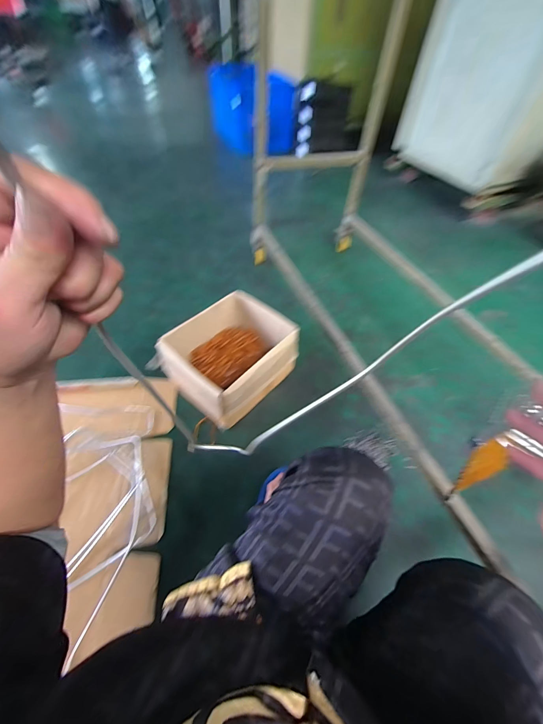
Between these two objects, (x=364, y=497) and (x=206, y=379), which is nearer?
(x=364, y=497)

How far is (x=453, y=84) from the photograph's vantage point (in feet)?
5.514

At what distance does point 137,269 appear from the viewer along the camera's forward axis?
121.5cm

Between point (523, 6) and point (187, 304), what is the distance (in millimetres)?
2057

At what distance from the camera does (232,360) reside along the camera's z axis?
0.885 metres

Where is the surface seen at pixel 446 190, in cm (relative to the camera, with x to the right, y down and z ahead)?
(120.3, -117.8, 199.7)

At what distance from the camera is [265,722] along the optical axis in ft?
0.560

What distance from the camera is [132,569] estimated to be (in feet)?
2.016

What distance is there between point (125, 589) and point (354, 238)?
1570mm

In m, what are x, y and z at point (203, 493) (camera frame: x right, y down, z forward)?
(-0.174, 0.336, 0.740)

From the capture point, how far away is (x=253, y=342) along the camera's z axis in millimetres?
937

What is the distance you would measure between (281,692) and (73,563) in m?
0.642

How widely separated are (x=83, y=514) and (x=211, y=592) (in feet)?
1.652

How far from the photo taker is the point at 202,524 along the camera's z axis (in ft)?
2.328

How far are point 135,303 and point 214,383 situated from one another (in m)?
0.513

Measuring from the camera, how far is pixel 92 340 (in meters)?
0.964

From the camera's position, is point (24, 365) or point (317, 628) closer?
point (24, 365)

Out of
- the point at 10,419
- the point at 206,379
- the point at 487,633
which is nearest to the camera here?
the point at 10,419

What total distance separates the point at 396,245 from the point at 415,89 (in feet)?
3.443

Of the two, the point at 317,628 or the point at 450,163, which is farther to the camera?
the point at 450,163

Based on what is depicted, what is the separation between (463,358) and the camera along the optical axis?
3.043 feet

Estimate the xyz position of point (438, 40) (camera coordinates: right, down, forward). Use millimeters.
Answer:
(960, -1853, 1669)

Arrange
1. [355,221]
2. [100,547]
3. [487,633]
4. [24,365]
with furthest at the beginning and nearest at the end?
[355,221]
[100,547]
[487,633]
[24,365]
